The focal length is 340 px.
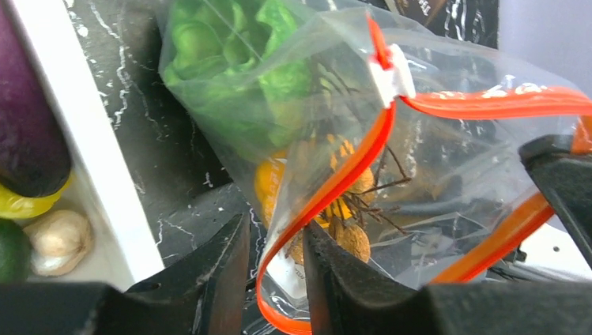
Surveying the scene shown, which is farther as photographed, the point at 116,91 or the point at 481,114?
the point at 116,91

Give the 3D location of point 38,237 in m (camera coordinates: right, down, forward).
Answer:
(-0.176, 0.048, 0.221)

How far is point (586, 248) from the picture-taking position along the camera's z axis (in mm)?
153

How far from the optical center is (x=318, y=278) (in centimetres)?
7.9

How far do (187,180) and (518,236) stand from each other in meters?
0.265

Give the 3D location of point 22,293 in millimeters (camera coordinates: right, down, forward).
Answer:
(-26, 12, 31)

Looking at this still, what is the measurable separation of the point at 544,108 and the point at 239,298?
117mm

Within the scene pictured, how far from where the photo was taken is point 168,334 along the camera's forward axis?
0.159ft

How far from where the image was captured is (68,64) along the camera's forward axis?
13.6 cm

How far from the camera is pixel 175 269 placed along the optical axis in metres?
0.083

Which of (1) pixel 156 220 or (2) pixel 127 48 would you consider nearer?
(2) pixel 127 48

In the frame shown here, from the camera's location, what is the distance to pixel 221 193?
1.148 ft

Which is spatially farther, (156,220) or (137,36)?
(156,220)

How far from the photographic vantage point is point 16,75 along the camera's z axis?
164 mm

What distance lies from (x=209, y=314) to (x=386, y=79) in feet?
0.257

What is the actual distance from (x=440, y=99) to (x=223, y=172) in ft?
0.879

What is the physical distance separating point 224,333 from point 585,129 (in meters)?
0.142

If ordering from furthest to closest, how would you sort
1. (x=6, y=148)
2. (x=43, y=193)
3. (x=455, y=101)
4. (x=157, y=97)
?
(x=157, y=97) > (x=43, y=193) > (x=6, y=148) > (x=455, y=101)

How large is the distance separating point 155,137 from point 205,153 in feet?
0.164

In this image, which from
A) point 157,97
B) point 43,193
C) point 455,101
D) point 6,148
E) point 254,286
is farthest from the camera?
point 254,286

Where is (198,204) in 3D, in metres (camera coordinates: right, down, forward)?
(-0.097, 0.037, 0.336)

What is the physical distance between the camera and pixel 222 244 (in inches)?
4.04

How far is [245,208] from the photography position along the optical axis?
1.211ft
